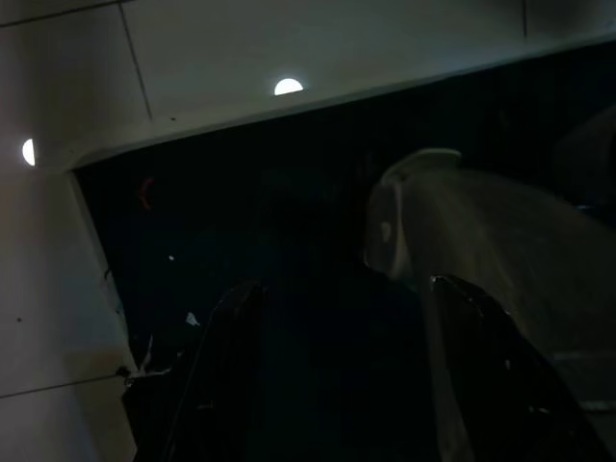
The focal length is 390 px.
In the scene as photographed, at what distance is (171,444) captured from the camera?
6.0cm

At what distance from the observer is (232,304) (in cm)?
8.7

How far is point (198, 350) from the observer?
0.075 m

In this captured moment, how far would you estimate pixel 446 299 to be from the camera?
0.099 meters

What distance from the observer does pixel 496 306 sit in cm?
8.6
